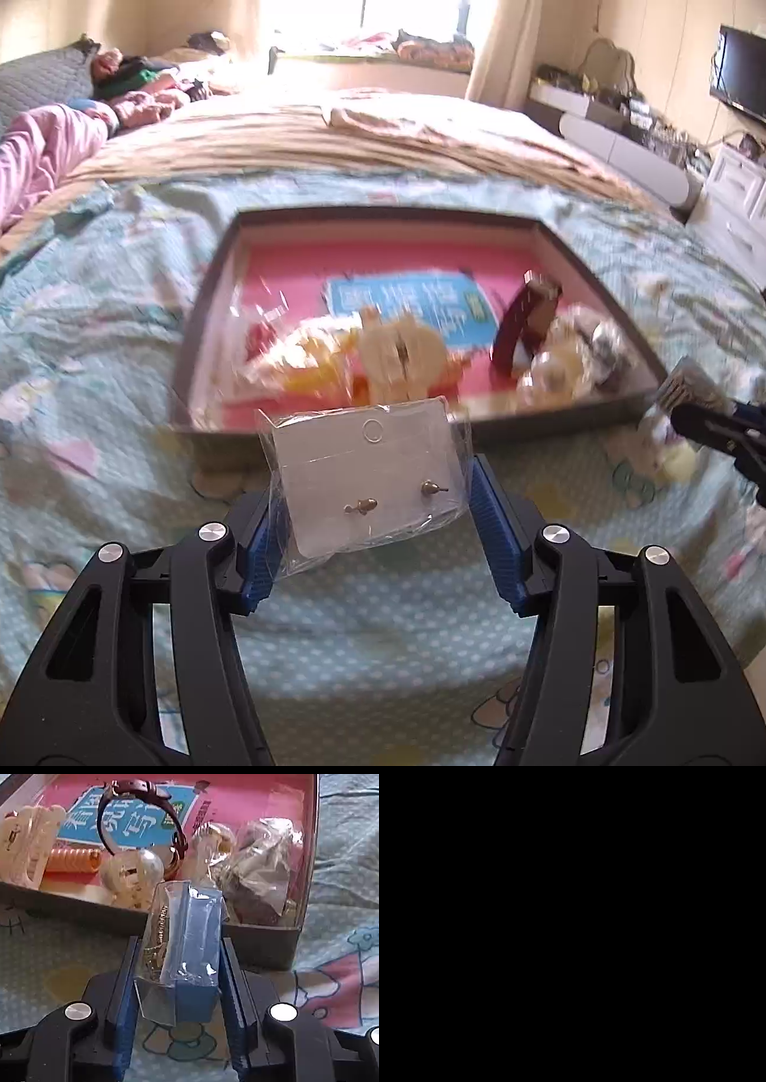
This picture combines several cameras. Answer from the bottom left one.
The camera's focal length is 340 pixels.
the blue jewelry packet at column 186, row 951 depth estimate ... 11 centimeters.
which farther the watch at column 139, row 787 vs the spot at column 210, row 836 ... The spot at column 210, row 836.
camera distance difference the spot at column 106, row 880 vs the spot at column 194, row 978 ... 9 centimeters.
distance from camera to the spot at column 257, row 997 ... 9 centimeters.
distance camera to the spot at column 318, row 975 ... 17 centimeters.
